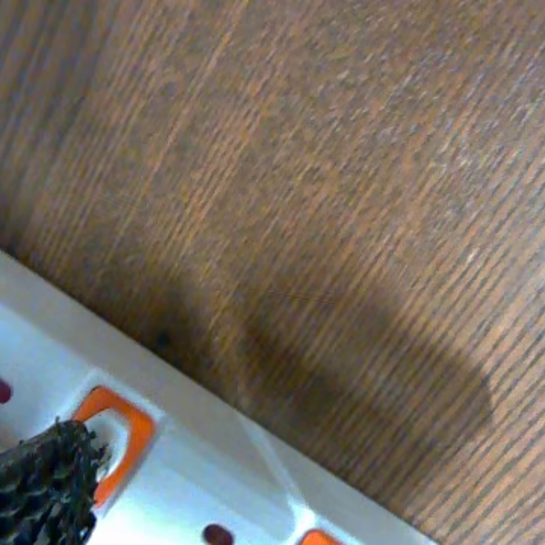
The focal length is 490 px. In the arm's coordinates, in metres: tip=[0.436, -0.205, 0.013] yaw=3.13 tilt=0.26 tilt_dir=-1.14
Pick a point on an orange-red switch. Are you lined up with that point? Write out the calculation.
Orange-red switch: at (111, 415)
Spot straight below the gripper: (341, 395)
Offset right in the image ≈ -0.045 m
Offset up in the image ≈ 0.003 m
Image right, in the arm's axes = (cos(yaw), sin(yaw)) = (cos(3.13), sin(3.13)) = (-1.000, 0.012)
Image up, in the arm's axes = (-sin(yaw), cos(yaw)) = (-0.012, -1.000)
Move = offset right × image right + offset up × image up = -0.045 × (-1.000, 0.012) + 0.003 × (-0.012, -1.000) = (0.045, -0.004) m
New position = tip + move = (0.436, -0.205) + (0.045, -0.004) = (0.481, -0.209) m
Distance to move = √(0.045² + (-0.004)²) = 0.045 m
Lined up (within 0.02 m)? 0.045 ≥ 0.02, so no
